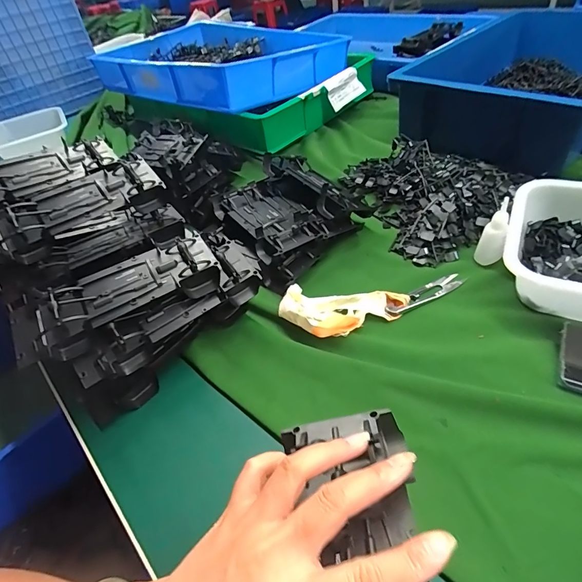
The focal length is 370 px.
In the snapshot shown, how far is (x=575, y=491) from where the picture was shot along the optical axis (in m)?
0.263

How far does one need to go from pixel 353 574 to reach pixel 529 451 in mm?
210

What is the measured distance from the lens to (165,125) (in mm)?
659

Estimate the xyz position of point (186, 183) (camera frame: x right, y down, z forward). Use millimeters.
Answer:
(-159, -163, 553)

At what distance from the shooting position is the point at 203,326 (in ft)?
1.367

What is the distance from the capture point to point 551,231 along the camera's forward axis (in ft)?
1.387

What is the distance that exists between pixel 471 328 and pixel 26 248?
463 millimetres

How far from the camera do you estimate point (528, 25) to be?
0.697 metres

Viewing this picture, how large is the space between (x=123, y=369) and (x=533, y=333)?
39.7cm

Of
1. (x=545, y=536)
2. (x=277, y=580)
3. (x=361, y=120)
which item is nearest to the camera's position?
(x=277, y=580)

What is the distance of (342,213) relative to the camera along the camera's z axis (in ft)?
1.512

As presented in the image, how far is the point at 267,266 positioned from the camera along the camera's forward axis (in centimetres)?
44.7

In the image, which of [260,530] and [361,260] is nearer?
[260,530]

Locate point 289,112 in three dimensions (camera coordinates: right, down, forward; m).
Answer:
(-0.002, -0.329, 0.673)

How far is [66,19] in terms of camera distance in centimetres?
93.5

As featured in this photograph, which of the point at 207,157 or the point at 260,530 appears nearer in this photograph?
the point at 260,530

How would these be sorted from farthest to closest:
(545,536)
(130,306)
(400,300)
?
(400,300) > (130,306) > (545,536)

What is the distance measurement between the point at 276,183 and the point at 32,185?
30.7 cm

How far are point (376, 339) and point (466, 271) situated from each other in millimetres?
148

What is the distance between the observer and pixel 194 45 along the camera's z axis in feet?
3.060

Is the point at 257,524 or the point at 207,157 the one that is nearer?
the point at 257,524

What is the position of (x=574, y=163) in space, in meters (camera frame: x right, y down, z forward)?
(0.401, -0.181, 0.518)

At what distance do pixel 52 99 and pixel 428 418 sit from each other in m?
1.274
